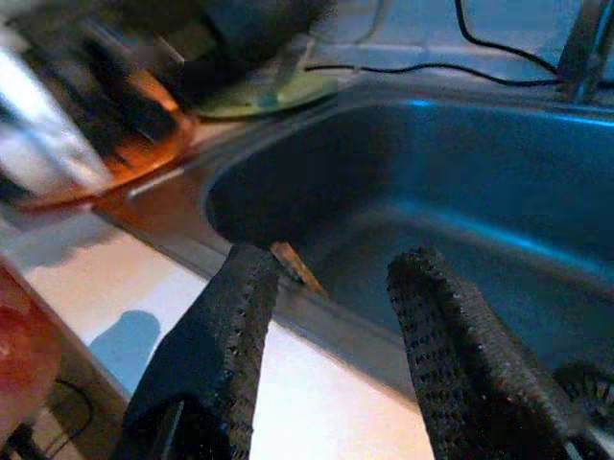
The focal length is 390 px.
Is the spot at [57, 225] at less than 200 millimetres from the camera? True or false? false
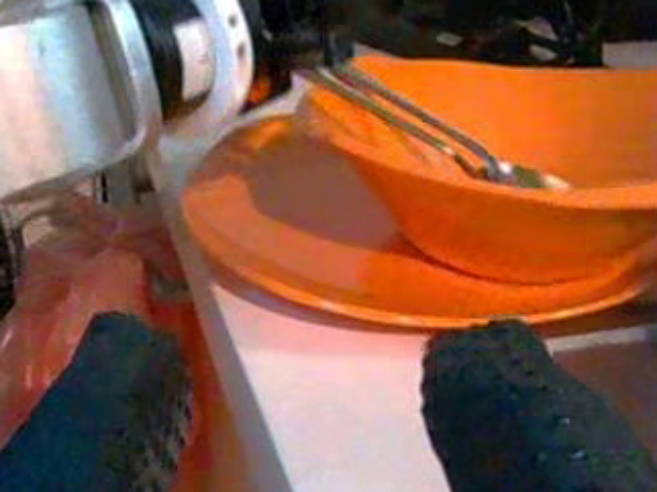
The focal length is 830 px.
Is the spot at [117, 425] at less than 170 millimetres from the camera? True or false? true
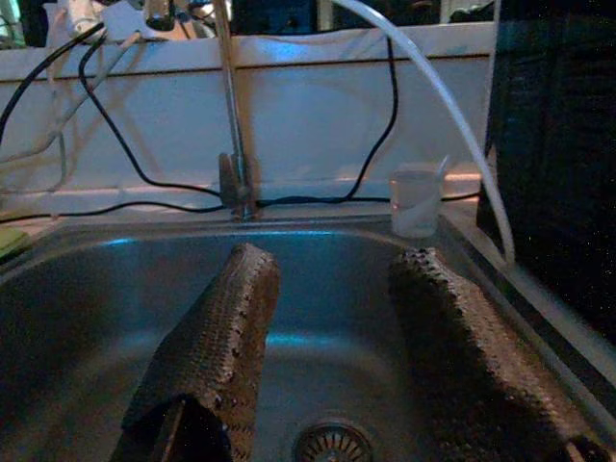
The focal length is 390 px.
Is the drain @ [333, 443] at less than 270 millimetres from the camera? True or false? false
